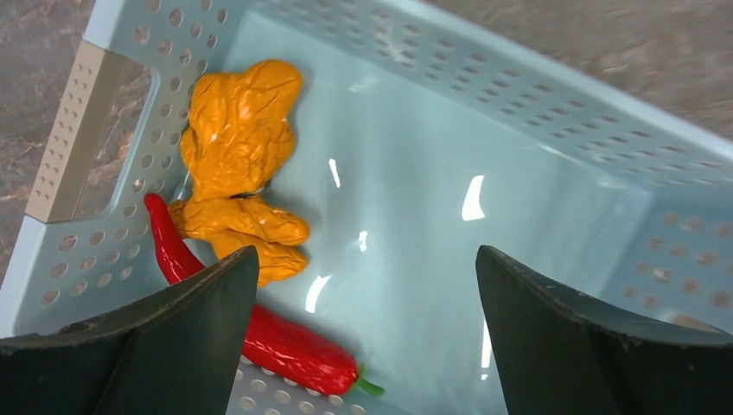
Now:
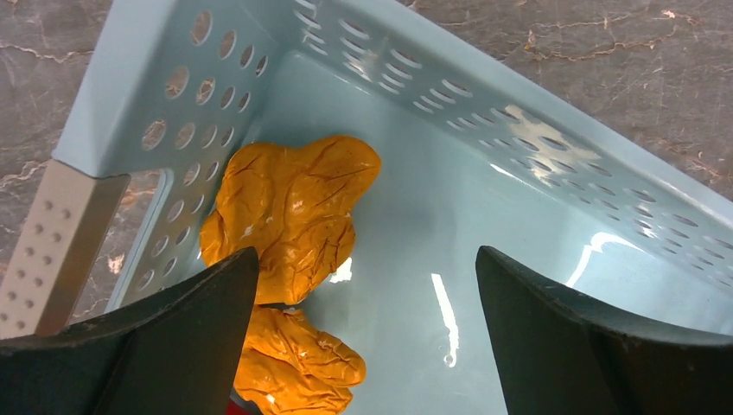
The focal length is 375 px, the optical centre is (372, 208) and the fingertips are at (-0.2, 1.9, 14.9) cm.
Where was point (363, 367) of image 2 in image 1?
[306, 226]
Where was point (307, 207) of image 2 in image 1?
[251, 113]
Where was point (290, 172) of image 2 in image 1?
[236, 88]
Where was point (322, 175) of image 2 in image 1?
[259, 88]
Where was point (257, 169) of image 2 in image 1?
[213, 90]
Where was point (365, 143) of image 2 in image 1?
[288, 64]
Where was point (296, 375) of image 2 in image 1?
[261, 242]
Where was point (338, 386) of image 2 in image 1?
[290, 243]
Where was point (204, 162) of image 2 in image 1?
[184, 79]
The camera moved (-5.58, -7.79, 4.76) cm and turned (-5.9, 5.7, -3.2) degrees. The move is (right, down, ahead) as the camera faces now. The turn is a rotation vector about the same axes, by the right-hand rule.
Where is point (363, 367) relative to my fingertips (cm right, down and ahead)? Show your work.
Same point in image 1: (306, 226)
Lens distortion: small
Corrected for the turn = (306, 226) rotated by (5.9, -5.7, 3.2) degrees = (267, 182)
Disparity in y = 182 − 367 = -185 px
Pixels from centre = 182 − 208 = -26 px
Depth = (focal length × move down − pixels from centre × move ahead) / disparity = (375 × (-7.79) − (-26) × 4.76) / (-185) = (-2921.25 − (-123.76)) / (-185) = -2797.49 / (-185) = 15.1 cm
Right of the camera = (x − centre x) × depth / focal length = (363 − 372) × 15.1 / 375 = -0.4 cm
Down from the camera = (y − centre y) × depth / focal length = (367 − 208) × 15.1 / 375 = 6.4 cm
Offset = (right, down, depth) − fingertips = (-0.4, 6.4, 15.1) − (-0.2, 1.9, 14.9) = (-0.2, 4.5, 0.2) cm
Between the fingers? no
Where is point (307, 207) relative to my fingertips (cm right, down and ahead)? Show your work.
Same point in image 1: (251, 113)
Lens distortion: small
Corrected for the turn = (251, 113) rotated by (5.9, -5.7, 3.2) degrees = (210, 58)
Disparity in y = 58 − 207 = -149 px
Pixels from centre = 58 − 208 = -150 px
Depth = (focal length × move down − pixels from centre × move ahead) / disparity = (375 × (-7.79) − (-150) × 4.76) / (-149) = (-2921.25 − (-714)) / (-149) = -2207.25 / (-149) = 14.8 cm
Right of the camera = (x − centre x) × depth / focal length = (307 − 372) × 14.8 / 375 = -2.6 cm
Down from the camera = (y − centre y) × depth / focal length = (207 − 208) × 14.8 / 375 = 0.0 cm
Offset = (right, down, depth) − fingertips = (-2.6, 0.0, 14.8) − (-0.2, 1.9, 14.9) = (-2.4, -1.9, -0.1) cm
Between the fingers? maybe
